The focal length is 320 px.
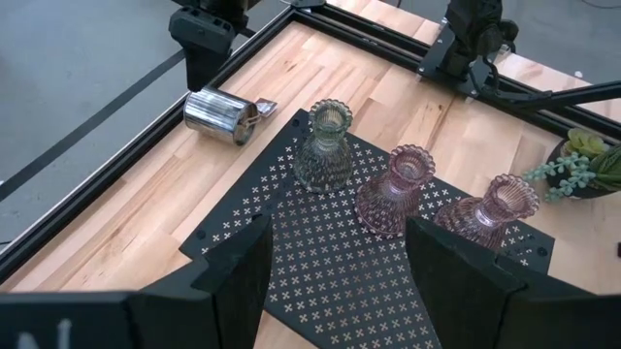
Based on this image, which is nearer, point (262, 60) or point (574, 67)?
point (262, 60)

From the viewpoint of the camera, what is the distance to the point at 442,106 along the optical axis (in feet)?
1.955

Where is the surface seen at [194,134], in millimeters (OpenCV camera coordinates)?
(-203, -74, 537)

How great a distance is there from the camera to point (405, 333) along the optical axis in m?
0.274

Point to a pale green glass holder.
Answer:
(323, 145)

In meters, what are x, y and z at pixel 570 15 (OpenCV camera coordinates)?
(1.853, -1.167, 2.242)

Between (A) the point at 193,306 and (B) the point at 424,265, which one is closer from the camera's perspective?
(A) the point at 193,306

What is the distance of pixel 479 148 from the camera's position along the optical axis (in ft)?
1.806

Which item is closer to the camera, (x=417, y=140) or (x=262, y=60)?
(x=417, y=140)

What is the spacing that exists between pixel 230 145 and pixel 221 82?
150 mm

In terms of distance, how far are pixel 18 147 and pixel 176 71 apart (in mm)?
863

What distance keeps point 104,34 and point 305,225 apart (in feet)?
7.655

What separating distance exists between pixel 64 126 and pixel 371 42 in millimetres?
1693

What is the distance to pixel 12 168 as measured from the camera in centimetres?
146.2

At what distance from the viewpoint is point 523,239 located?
0.332 m

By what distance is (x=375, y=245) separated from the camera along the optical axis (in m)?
0.313

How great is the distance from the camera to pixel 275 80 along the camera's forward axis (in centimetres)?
60.9

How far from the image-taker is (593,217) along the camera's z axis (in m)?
0.497
